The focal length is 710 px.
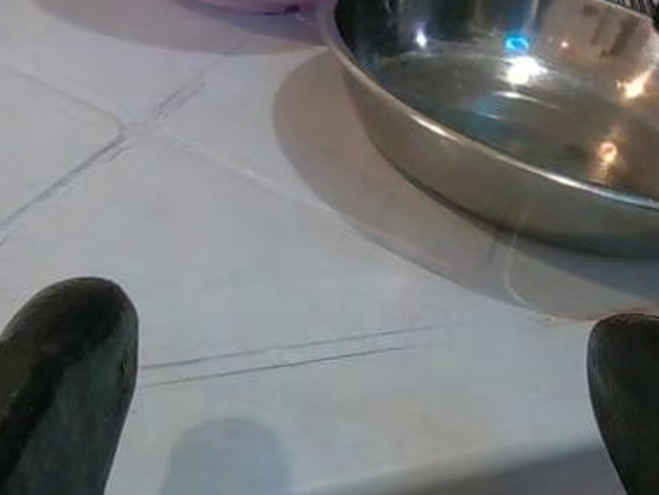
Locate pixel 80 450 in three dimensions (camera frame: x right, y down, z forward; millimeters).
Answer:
(-27, 22, 76)

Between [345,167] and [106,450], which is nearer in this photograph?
[106,450]

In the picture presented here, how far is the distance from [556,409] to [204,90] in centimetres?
15.5

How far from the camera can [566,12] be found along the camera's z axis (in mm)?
282

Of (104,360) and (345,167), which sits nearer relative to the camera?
(104,360)

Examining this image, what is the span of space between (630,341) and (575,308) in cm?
9.3

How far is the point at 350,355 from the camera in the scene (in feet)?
0.507

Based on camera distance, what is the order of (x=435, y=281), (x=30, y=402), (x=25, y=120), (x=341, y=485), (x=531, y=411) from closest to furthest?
(x=30, y=402) → (x=341, y=485) → (x=531, y=411) → (x=435, y=281) → (x=25, y=120)

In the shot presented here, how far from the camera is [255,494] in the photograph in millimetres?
123

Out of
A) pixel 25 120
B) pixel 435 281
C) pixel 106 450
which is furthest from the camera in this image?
pixel 25 120

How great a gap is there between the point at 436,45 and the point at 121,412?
21.8 centimetres

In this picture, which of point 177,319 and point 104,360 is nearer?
point 104,360

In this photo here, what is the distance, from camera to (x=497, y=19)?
28.3cm

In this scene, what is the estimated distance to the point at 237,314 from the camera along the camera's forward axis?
6.26 inches

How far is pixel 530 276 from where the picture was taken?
0.189 metres

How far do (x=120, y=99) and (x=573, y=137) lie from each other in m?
0.156

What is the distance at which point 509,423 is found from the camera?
0.474ft

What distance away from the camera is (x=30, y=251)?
0.164m

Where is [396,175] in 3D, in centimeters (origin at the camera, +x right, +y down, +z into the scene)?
(2.1, -2.2, 21.6)

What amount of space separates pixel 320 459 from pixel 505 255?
0.089 m

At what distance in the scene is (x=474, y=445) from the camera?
0.454 feet

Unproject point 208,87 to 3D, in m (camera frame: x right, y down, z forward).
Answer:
(-0.041, -0.054, 0.241)

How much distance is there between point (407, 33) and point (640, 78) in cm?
9.0
